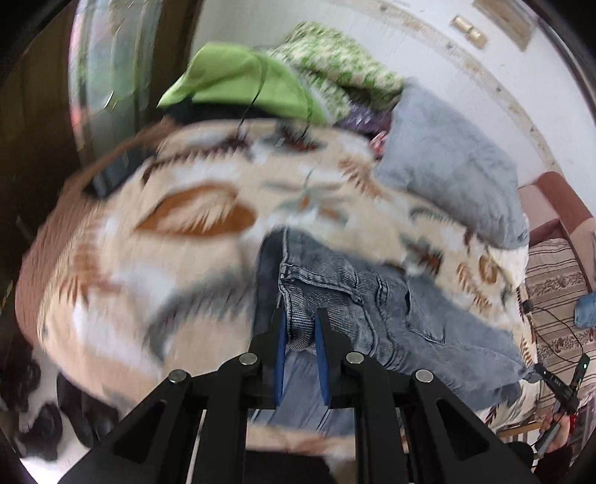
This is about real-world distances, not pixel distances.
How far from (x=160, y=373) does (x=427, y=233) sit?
1.775ft

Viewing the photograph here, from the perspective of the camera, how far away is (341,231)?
0.340m

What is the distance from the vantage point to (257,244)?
0.899 ft

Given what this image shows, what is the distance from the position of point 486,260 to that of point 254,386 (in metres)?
0.775

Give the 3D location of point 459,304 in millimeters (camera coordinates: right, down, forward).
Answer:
(322, 95, 362)

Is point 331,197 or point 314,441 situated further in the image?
point 331,197

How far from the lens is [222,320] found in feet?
0.691

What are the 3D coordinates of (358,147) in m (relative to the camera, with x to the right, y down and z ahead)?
(0.167, -0.294, 0.556)

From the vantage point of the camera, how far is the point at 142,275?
0.657 ft

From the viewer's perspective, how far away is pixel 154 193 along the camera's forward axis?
10.11 inches

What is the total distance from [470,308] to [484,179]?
1.384ft

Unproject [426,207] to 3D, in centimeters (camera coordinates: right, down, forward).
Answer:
(34.8, -13.0, 53.6)

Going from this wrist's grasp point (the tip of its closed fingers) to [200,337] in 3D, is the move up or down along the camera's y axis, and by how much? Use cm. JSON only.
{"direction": "down", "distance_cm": 4.3}

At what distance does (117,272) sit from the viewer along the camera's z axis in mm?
190

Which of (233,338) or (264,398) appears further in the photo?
(233,338)

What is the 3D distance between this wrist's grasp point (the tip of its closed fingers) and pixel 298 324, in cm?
1.1

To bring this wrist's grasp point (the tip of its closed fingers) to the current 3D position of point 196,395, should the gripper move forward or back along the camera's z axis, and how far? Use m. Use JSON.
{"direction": "back", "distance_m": 0.069}

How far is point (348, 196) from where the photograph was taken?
40.9 cm

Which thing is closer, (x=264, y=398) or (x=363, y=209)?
(x=264, y=398)

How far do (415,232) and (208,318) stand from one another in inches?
16.82

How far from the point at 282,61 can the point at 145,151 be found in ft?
1.082

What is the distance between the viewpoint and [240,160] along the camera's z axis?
14.57 inches

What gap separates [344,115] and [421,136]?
8.59 inches

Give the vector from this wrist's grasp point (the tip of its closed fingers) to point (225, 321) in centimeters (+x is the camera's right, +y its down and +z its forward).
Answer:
(-7.0, 3.0, 8.1)

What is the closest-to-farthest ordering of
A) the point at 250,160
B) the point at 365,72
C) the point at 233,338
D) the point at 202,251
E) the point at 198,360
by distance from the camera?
the point at 198,360, the point at 233,338, the point at 202,251, the point at 250,160, the point at 365,72

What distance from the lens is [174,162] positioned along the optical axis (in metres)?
0.296

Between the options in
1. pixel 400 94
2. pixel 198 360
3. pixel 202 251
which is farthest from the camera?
pixel 400 94
